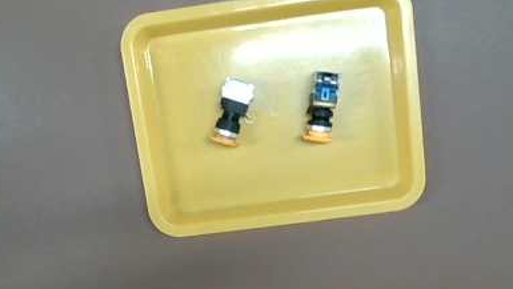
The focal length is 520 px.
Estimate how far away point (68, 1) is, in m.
0.617
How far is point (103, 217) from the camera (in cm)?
66.2
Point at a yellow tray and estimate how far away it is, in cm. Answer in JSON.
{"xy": [168, 211], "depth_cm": 64.3}
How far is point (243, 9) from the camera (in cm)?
58.8
